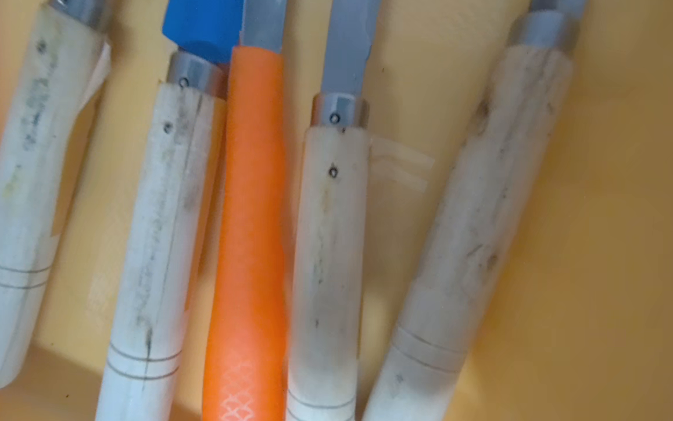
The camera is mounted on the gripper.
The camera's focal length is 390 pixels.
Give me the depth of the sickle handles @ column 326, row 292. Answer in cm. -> About 11.5 cm
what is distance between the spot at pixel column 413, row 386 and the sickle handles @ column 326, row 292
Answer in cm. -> About 3.8 cm
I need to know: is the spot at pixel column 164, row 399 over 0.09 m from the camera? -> Yes
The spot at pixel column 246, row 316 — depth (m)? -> About 0.121 m
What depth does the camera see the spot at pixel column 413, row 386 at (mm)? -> About 120 mm
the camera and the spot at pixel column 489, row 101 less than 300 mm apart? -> Yes
